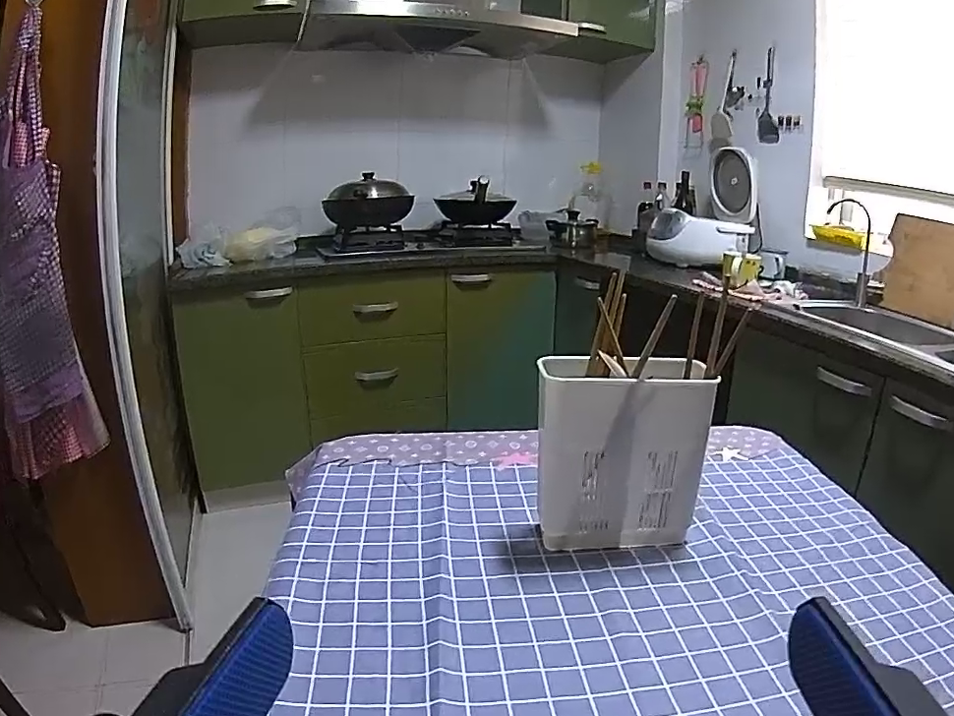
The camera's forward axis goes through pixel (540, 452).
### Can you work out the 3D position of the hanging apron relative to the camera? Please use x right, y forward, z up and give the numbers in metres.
(-0.986, 0.839, 0.336)

